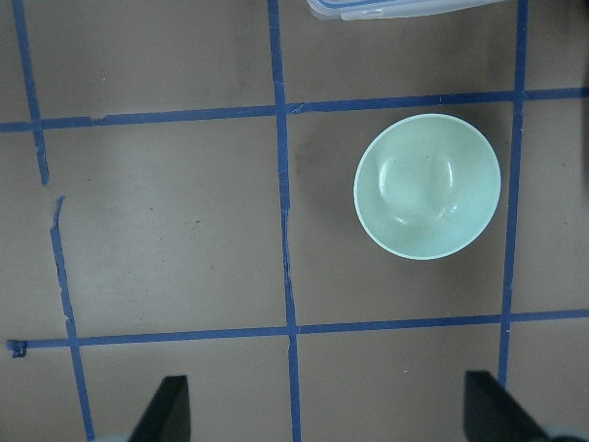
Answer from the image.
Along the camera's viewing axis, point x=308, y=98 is forty-five centimetres out.
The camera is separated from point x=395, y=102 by forty-five centimetres.
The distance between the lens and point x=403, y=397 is fifty-three centimetres.
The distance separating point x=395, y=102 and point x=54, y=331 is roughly forty-four centimetres.
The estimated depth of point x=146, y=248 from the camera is forty-eight centimetres.
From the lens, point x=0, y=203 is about forty-seven centimetres away.
